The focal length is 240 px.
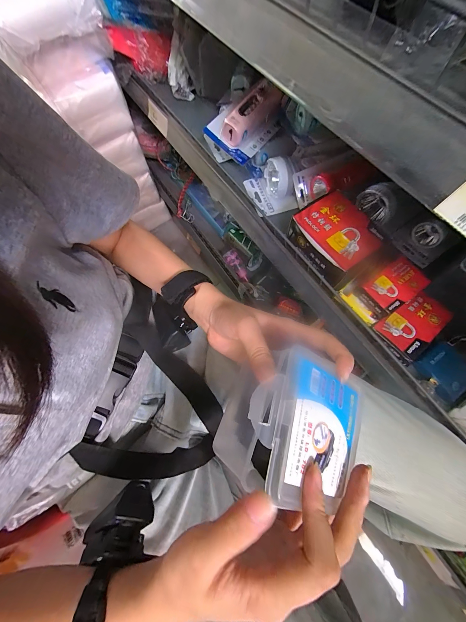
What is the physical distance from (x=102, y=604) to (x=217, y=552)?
0.401 feet

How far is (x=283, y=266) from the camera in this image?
1.425 feet

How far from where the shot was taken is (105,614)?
16.2cm

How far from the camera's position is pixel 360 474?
163 mm

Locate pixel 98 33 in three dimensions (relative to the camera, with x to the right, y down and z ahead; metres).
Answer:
(-0.273, -0.563, 0.484)

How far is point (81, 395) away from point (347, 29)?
0.336 m

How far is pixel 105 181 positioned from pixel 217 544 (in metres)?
0.259

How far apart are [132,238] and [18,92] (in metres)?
0.191

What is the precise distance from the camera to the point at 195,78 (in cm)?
53.5

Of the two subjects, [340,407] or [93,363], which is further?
[93,363]

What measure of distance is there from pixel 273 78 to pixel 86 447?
38.5 cm

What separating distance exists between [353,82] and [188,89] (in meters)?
0.542

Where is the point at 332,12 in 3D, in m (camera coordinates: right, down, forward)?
(0.070, -0.211, 0.168)

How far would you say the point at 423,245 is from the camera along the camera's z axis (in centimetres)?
39.2

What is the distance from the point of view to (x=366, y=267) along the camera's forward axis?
330 millimetres

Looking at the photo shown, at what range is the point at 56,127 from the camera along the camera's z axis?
0.142 meters

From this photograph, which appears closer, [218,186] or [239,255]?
[218,186]

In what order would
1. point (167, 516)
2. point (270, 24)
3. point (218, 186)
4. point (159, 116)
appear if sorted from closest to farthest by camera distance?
point (270, 24) → point (167, 516) → point (218, 186) → point (159, 116)

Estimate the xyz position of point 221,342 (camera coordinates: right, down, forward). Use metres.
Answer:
(-0.012, 0.033, 0.247)

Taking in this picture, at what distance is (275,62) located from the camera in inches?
8.19

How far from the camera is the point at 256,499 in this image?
0.126 m

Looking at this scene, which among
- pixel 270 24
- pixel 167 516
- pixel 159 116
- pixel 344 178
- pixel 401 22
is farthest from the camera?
pixel 159 116
